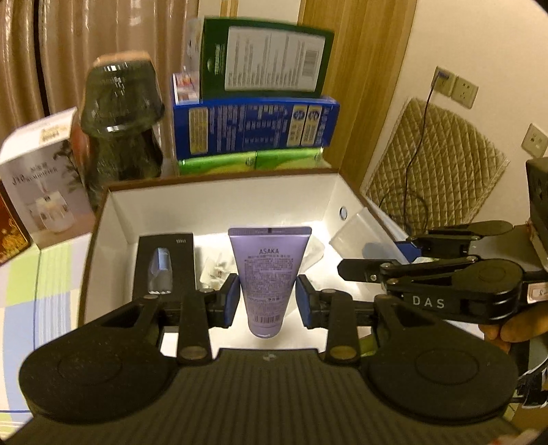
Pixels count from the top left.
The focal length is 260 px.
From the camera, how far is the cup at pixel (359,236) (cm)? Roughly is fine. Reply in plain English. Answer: Maybe 19 centimetres.
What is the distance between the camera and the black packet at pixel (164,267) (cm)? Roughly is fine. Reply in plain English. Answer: I'd estimate 29 centimetres.
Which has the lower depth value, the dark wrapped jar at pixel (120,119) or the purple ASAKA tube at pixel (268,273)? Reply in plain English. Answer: The purple ASAKA tube is in front.
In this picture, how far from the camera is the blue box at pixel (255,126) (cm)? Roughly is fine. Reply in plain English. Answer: Depth: 39 centimetres.
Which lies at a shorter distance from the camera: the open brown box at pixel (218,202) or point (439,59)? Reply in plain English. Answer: It's the open brown box at pixel (218,202).
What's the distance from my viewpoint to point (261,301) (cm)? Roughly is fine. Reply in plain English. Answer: I'd say 15 centimetres.
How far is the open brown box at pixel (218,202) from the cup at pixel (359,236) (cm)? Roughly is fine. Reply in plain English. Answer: Roughly 22 centimetres in a straight line.
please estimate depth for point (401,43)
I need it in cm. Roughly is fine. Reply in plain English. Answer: 66 centimetres, roughly.
